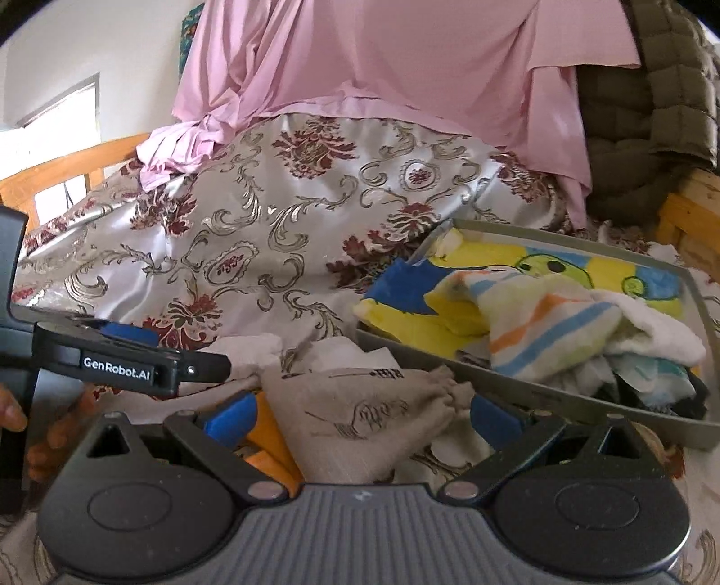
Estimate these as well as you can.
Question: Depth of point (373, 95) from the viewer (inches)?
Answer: 23.7 inches

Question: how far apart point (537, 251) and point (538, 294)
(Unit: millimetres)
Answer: 193 millimetres

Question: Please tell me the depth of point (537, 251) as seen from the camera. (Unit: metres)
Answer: 0.385 metres

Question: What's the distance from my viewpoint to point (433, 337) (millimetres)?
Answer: 299 millimetres

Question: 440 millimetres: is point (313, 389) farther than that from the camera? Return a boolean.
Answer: false

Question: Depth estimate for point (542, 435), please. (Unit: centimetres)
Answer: 7.1 centimetres

